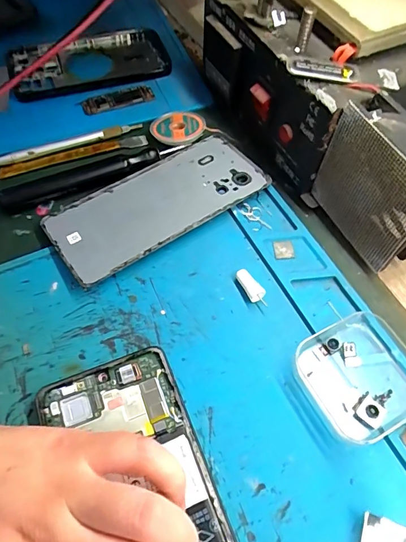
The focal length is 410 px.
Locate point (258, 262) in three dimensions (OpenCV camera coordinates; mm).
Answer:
(39, -6, 283)

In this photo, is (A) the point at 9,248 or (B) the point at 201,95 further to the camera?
(B) the point at 201,95

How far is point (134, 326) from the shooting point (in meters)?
0.256

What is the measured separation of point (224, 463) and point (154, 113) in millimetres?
275

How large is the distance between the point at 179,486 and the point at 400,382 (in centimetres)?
14.0

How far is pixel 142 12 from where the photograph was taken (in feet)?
1.298

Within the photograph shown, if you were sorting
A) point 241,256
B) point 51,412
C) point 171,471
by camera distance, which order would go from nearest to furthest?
1. point 171,471
2. point 51,412
3. point 241,256

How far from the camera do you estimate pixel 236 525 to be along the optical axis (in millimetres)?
201

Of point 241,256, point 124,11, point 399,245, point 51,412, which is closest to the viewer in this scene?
point 51,412

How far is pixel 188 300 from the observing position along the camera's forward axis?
0.266 metres

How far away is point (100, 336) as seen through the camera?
251 millimetres

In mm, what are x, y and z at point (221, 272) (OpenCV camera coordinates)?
(12, 1, 275)

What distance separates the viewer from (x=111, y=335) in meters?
0.252

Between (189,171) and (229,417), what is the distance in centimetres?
18.2

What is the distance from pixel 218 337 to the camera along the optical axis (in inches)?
10.05

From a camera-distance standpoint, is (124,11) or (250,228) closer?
(250,228)

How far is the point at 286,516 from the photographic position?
20.5cm

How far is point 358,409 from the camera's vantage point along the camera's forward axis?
0.223 m

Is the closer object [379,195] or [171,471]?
[171,471]

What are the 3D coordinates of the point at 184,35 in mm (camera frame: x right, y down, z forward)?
(-19, -238, 410)

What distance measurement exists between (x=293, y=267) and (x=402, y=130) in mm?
104

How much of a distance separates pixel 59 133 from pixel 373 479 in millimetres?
322

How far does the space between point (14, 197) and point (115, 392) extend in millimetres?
163
